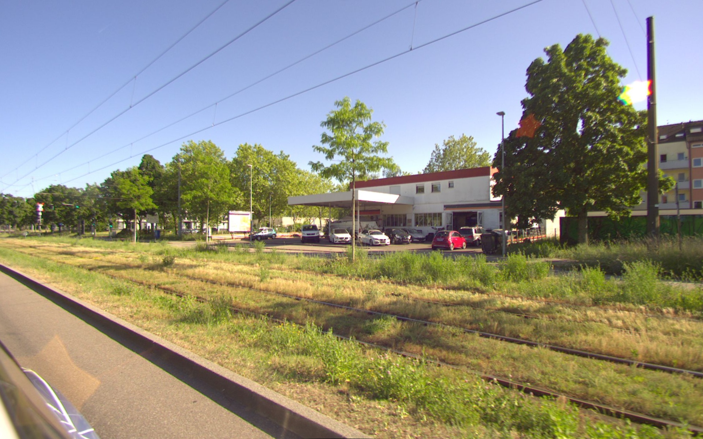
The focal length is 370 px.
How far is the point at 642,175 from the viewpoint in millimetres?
21133

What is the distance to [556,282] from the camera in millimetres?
8392

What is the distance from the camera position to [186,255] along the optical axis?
761 inches

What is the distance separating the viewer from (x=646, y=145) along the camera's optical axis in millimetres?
19777

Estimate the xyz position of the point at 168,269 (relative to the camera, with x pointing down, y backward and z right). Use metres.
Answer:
(1.74, -12.85, -6.26)

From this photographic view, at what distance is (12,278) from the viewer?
996cm

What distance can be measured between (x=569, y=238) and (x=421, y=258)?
18852 mm

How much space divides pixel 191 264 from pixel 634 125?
82.7 feet

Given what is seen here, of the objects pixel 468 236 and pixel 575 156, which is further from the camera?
pixel 468 236

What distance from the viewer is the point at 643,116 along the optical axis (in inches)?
813

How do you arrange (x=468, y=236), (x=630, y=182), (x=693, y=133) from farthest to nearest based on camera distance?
1. (x=693, y=133)
2. (x=468, y=236)
3. (x=630, y=182)

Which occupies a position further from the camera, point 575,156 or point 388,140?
point 575,156

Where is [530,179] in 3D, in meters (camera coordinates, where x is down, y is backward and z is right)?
(-2.09, -19.96, 10.09)

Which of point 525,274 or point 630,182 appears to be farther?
point 630,182

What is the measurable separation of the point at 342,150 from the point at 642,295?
964 cm

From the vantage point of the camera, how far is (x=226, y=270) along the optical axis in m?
12.0

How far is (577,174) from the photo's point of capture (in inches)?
855

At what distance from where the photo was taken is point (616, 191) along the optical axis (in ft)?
65.9

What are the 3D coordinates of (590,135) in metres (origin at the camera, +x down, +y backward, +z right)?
(-4.36, -19.85, 13.28)

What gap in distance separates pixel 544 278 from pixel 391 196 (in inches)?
1169

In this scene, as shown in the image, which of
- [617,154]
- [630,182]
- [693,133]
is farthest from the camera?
[693,133]

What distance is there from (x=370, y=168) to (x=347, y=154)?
107cm

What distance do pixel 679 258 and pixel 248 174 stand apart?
47391mm
